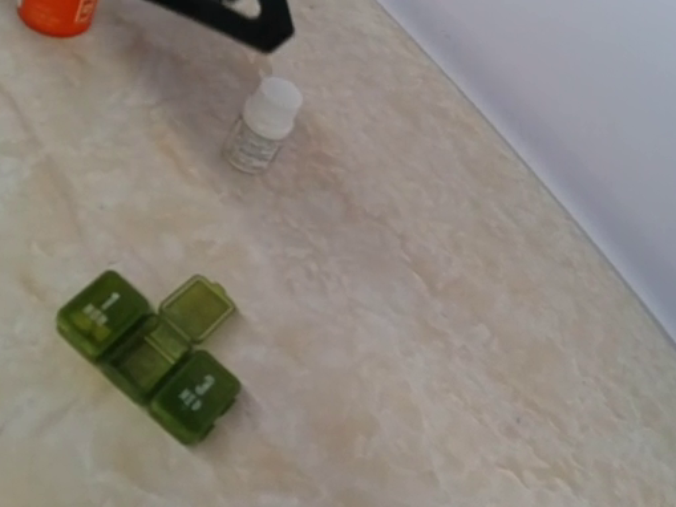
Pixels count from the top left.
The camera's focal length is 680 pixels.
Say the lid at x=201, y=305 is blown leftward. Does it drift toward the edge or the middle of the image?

The edge.

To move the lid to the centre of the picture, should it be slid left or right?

Right.

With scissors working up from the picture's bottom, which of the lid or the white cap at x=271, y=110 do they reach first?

The lid.

